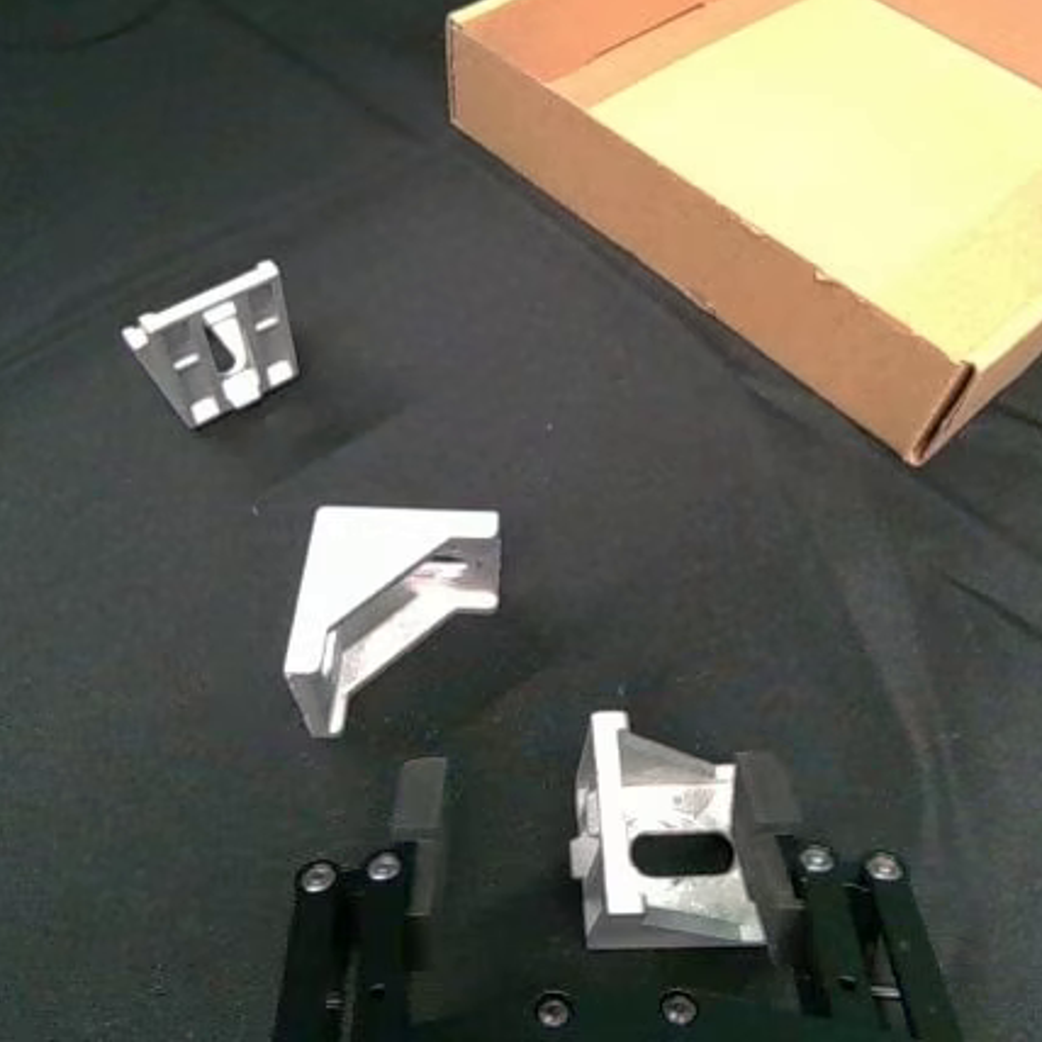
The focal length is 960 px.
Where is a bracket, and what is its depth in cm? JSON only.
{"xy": [215, 349], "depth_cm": 25.3}
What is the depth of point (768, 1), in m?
0.399
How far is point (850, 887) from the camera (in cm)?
13.4
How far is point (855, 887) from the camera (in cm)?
13.4
